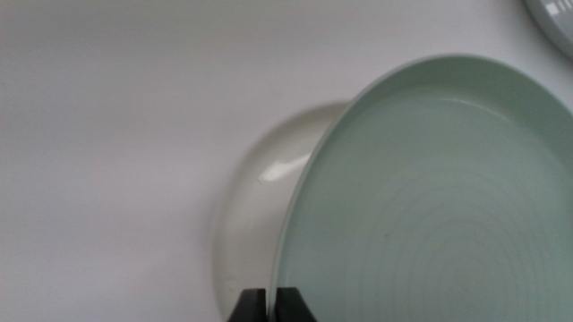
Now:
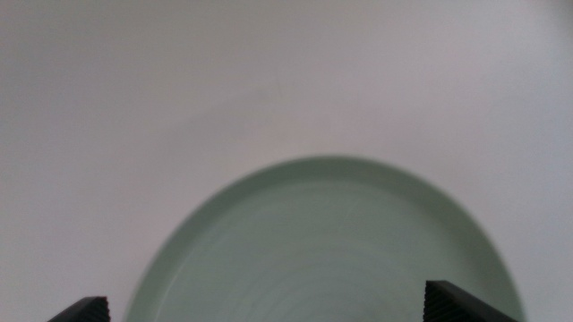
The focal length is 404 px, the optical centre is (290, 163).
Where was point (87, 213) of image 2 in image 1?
[111, 124]
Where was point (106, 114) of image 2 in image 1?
[130, 46]
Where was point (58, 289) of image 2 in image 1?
[84, 184]
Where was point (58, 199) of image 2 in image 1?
[87, 111]
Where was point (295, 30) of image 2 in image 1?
out of view
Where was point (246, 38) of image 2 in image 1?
out of view
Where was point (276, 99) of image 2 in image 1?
[272, 44]
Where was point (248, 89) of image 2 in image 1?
[249, 35]
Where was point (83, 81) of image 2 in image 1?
[111, 17]
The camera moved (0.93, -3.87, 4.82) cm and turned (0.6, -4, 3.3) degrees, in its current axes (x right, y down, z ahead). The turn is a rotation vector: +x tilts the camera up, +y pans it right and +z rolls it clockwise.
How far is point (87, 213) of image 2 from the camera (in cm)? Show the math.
Match in image 1: (111, 124)
Lens distortion: small
Corrected for the turn = (111, 124) rotated by (-0.6, 4, -3.3) degrees = (142, 139)
Disparity in y = 139 - 213 = -74 px
Pixels from centre = 139 - 163 = -24 px
Depth = (focal length * move down - pixels from centre * move ahead) / disparity = (404 * (-3.87) - (-24) * 4.82) / (-74) = (-1563.48 - (-115.68)) / (-74) = -1447.8 / (-74) = 19.6 cm
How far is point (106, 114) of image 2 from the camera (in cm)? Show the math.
Match in image 1: (130, 46)
Lens distortion: small
Corrected for the turn = (130, 46) rotated by (-0.6, 4, -3.3) degrees = (156, 62)
Disparity in y = 62 - 114 = -52 px
Pixels from centre = 62 - 163 = -101 px
Depth = (focal length * move down - pixels from centre * move ahead) / disparity = (404 * (-3.87) - (-101) * 4.82) / (-52) = (-1563.48 - (-486.82)) / (-52) = -1076.66 / (-52) = 20.7 cm
